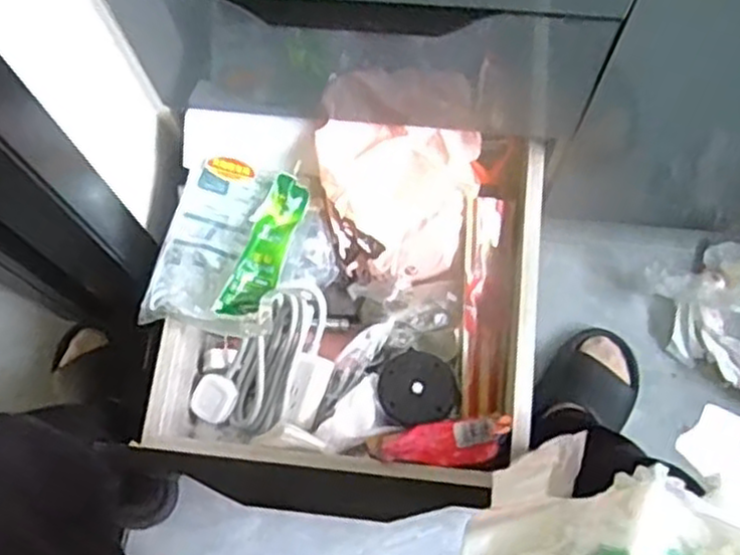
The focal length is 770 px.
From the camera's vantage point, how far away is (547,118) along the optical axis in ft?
2.951

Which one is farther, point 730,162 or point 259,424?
point 730,162

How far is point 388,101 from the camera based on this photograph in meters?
0.862

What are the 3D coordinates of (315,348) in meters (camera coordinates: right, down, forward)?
(-0.061, 0.079, 0.850)

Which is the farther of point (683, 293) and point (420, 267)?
point (683, 293)

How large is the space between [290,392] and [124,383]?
0.265 meters

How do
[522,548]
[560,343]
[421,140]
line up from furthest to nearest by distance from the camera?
1. [560,343]
2. [421,140]
3. [522,548]

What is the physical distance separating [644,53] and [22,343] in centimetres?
97.5

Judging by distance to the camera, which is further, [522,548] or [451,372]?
[451,372]

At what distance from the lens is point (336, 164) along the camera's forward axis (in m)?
0.818

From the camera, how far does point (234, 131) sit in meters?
0.839

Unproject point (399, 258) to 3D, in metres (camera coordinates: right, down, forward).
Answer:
(0.033, -0.021, 0.858)

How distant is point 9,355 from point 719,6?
43.53 inches

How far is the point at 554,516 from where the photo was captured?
48.1 centimetres

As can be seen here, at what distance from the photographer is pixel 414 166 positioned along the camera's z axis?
0.829m

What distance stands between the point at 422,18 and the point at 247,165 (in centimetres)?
28.1

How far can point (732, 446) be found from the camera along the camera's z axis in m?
0.527

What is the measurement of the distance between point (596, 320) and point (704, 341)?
0.140 meters

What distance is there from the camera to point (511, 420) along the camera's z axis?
75.8cm

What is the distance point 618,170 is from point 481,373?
1.411ft

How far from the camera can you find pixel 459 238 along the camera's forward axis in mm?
853

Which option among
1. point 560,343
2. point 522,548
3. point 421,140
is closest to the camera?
point 522,548

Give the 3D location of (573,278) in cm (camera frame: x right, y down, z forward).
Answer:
(28.9, 0.1, 108.8)
